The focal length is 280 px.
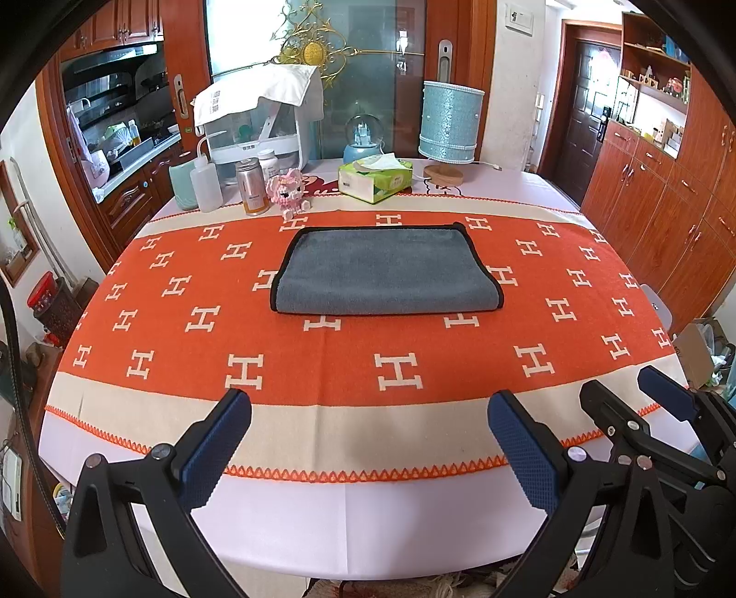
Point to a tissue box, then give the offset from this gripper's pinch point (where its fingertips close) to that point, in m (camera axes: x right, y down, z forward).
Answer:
(375, 178), offset (0.018, -0.284, 0.360)

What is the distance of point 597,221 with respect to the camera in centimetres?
156.0

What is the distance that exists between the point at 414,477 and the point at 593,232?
679 mm

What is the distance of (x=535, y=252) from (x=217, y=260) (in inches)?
22.13

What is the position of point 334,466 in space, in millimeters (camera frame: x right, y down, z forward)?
(-29, 144, 234)

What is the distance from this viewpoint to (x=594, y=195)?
1538 mm

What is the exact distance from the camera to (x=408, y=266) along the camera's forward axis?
39.5 centimetres

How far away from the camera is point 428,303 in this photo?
34.3 centimetres

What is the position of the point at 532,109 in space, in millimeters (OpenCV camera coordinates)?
(502, -608, 578)

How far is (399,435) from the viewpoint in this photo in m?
0.255

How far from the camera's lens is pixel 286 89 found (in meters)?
0.451

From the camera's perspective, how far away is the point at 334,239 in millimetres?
436

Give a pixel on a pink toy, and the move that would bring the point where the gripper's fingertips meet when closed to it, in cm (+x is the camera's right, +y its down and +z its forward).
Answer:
(289, 191), offset (-14.1, -25.6, 34.4)

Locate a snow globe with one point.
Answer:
(364,137)

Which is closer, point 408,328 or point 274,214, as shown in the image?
point 408,328

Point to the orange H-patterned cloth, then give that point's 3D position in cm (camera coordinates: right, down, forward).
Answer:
[183,359], at (-23.4, 6.1, 30.6)

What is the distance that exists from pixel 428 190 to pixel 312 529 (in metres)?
0.637

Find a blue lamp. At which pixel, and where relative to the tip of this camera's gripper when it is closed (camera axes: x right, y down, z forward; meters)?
(450,123), offset (0.177, -0.432, 0.354)

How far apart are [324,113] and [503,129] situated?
1.735ft

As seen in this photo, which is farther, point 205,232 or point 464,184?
point 464,184

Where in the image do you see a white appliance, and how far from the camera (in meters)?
(261, 120), 0.533 meters

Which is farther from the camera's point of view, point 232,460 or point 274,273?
point 274,273

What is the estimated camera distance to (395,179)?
1.728 ft
